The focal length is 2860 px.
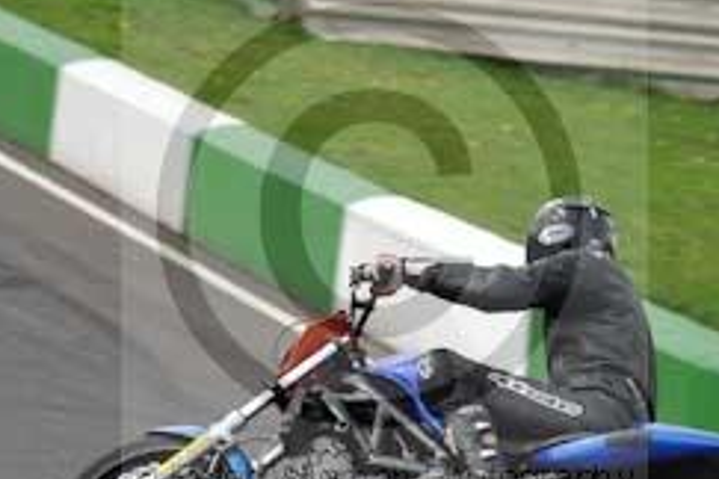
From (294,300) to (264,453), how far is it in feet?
16.6

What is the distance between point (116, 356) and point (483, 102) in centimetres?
769

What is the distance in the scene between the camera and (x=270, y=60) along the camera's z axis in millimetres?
19671

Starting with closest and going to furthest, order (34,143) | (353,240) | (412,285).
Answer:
1. (412,285)
2. (353,240)
3. (34,143)

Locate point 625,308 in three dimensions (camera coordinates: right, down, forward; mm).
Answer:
(769, 201, 8258)

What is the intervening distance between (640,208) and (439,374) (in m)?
7.76

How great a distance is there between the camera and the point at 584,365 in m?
8.18

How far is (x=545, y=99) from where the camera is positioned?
63.9 ft

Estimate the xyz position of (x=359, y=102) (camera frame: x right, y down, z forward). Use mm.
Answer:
(0, -877, 18241)

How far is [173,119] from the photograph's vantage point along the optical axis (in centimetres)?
1489

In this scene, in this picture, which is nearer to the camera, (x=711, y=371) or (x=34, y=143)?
(x=711, y=371)

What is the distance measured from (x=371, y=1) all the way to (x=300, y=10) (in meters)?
0.71

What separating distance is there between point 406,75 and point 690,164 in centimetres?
250

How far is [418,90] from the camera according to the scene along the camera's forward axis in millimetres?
19004

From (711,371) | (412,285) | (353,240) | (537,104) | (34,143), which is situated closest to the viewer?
(412,285)

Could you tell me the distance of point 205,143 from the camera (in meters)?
14.5

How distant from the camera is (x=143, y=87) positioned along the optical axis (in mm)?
15572

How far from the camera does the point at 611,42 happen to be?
20.4 metres

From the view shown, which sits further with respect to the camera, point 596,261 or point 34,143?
point 34,143

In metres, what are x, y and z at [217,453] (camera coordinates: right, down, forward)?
(-0.41, 0.62, 8.26)

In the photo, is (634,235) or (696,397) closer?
(696,397)

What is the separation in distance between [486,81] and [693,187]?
3603mm

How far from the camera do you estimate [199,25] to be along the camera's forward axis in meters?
20.7
